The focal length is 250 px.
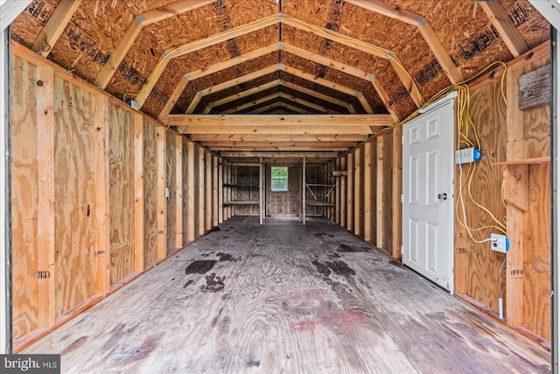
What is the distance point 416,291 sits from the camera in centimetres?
263

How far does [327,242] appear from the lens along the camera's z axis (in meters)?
5.02

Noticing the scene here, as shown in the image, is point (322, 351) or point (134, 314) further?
point (134, 314)

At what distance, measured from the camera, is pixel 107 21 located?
2107mm

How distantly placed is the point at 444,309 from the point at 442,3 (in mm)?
2622

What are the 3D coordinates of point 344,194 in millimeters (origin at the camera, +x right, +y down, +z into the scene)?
(1842, 201, 7141)

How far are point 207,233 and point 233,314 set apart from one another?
4.07 m

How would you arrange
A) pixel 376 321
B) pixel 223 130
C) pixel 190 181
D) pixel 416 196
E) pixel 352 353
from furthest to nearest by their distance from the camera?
pixel 190 181 > pixel 223 130 > pixel 416 196 > pixel 376 321 > pixel 352 353

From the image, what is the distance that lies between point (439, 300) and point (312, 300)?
1235 millimetres

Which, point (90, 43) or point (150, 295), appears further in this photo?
point (150, 295)

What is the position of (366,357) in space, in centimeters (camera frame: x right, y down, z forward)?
(55, 109, 159)

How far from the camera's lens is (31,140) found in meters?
1.80

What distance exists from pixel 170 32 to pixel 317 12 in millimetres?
1556

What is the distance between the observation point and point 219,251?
4246 mm

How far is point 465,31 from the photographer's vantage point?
2.08 metres

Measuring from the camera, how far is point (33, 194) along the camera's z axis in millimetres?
1805

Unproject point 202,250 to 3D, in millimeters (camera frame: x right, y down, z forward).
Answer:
(-1353, 1101, 4355)

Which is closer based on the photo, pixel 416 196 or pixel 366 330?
pixel 366 330

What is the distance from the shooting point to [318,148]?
6270 millimetres

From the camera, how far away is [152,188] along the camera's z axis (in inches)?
139

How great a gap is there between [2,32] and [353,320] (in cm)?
268

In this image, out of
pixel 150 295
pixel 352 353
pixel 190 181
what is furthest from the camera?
pixel 190 181

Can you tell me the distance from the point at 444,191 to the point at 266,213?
753 cm
